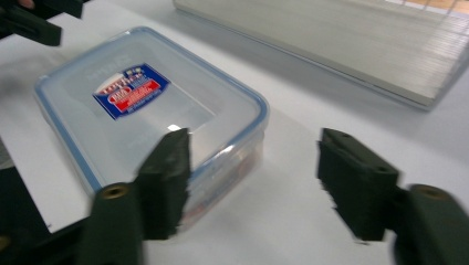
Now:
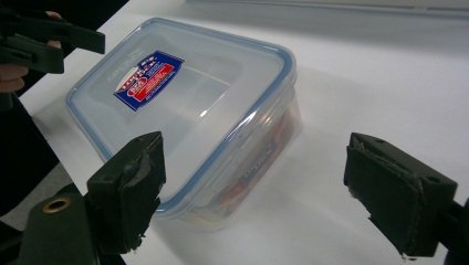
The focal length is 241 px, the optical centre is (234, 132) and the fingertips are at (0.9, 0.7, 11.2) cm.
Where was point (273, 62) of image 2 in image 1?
[251, 106]
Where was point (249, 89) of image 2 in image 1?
[228, 126]
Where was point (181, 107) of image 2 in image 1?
[163, 128]
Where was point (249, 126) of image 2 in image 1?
[223, 159]
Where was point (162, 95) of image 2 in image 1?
[144, 111]
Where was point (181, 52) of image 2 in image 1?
[169, 73]
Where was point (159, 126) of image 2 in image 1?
[139, 141]
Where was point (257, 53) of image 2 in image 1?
[238, 94]
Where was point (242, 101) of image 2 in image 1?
[222, 134]
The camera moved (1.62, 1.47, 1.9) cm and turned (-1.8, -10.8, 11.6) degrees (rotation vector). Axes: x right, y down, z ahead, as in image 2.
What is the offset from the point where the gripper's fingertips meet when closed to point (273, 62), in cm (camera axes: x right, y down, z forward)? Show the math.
Match in image 1: (251, 106)
Lens distortion: small
Corrected for the turn = (251, 106) rotated by (1.8, 10.8, -11.6) degrees = (291, 90)
Disparity in y = 90 - 62 = 28 px
Pixels from centre = 90 - 132 = -42 px
Depth = (focal length · move down - pixels from centre · move ahead) / disparity = (241 · 1.47 - (-42) · 1.9) / 28 = (354.27 - (-79.8)) / 28 = 434.07 / 28 = 15.5 cm
Right of the camera = (x - centre x) · depth / focal length = (273 - 234) · 15.5 / 241 = 2.5 cm
Down from the camera = (y - centre y) · depth / focal length = (62 - 132) · 15.5 / 241 = -4.5 cm
Offset = (right, down, depth) - fingertips = (2.5, -4.5, 15.5) - (0.9, 0.7, 11.2) = (1.6, -5.2, 4.3) cm
Between the fingers? no
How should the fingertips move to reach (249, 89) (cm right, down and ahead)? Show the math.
Match in image 1: (228, 126)
Lens distortion: small
Corrected for the turn = (228, 126) rotated by (1.8, 10.8, -11.6) degrees = (272, 115)
Disparity in y = 115 - 89 = 26 px
Pixels from centre = 115 - 132 = -17 px
Depth = (focal length · move down - pixels from centre · move ahead) / disparity = (241 · 1.47 - (-17) · 1.9) / 26 = (354.27 - (-32.3)) / 26 = 386.57 / 26 = 14.9 cm
Right of the camera = (x - centre x) · depth / focal length = (249 - 234) · 14.9 / 241 = 0.9 cm
Down from the camera = (y - centre y) · depth / focal length = (89 - 132) · 14.9 / 241 = -2.7 cm
Offset = (right, down, depth) - fingertips = (0.9, -2.7, 14.9) - (0.9, 0.7, 11.2) = (0.0, -3.4, 3.7) cm
Between the fingers? no
